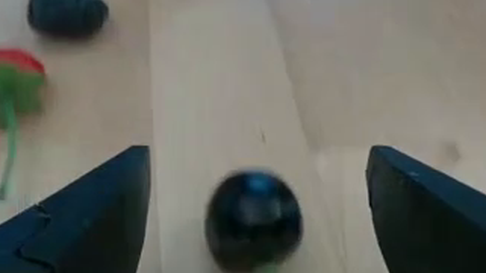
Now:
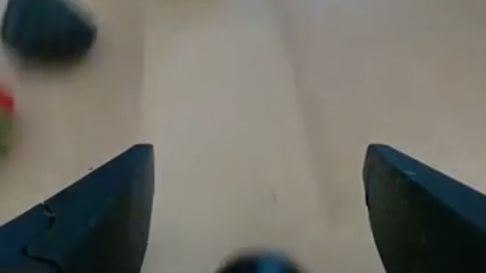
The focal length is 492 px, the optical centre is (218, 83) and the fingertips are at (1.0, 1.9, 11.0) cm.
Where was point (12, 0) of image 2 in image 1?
out of view
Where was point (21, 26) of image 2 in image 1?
[45, 8]
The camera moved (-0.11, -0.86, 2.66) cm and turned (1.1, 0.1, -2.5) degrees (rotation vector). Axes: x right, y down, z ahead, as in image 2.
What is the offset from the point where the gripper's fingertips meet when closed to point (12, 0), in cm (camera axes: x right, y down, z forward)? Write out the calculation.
In image 1: out of view, so can't triangulate
Depth by eye ~ 15.0 cm
Right of the camera = (x - centre x) * depth / focal length = (12 - 218) * 15.0 / 492 = -6.3 cm
Down from the camera = (y - centre y) * depth / focal length = (0 - 83) * 15.0 / 492 = -2.5 cm
From the fingertips = (right, down, depth) - fingertips = (-6.3, -2.5, 15.0) - (1.0, 1.9, 11.0) = (-7.3, -4.4, 4.0) cm
Is that point where the fingertips would close? no
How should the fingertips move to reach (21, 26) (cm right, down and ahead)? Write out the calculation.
In image 1: (45, 8)
Lens distortion: small
Without the rotation = (45, 8) rotated by (-1.1, -0.1, 2.5) degrees = (48, 10)
Disparity in x = 48 - 21 = 27 px
Pixels from centre = 48 - 218 = -170 px
Depth = (focal length * move right - pixels from centre * move ahead) / disparity = (492 * (-0.11) - (-170) * 2.66) / 27 = (-54.12 - (-452.2)) / 27 = 398.08 / 27 = 14.7 cm
Right of the camera = (x - centre x) * depth / focal length = (21 - 218) * 14.7 / 492 = -5.9 cm
Down from the camera = (y - centre y) * depth / focal length = (26 - 83) * 14.7 / 492 = -1.7 cm
From the fingertips = (right, down, depth) - fingertips = (-5.9, -1.7, 14.7) - (1.0, 1.9, 11.0) = (-6.9, -3.6, 3.7) cm
Is that point where the fingertips would close? no
